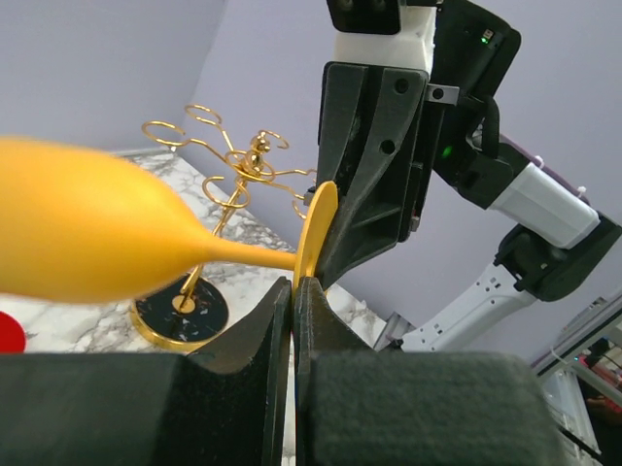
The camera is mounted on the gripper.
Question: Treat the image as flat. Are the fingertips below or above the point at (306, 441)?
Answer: The fingertips appear above the point at (306, 441) in the image.

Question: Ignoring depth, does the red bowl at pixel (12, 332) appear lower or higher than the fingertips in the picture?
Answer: In the picture, the red bowl at pixel (12, 332) appears lower than the fingertips.

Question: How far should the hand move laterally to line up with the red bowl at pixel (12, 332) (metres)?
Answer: Approximately 0.248 metres to the left.

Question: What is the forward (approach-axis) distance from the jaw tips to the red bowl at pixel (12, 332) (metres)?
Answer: Something like 0.064 metres.

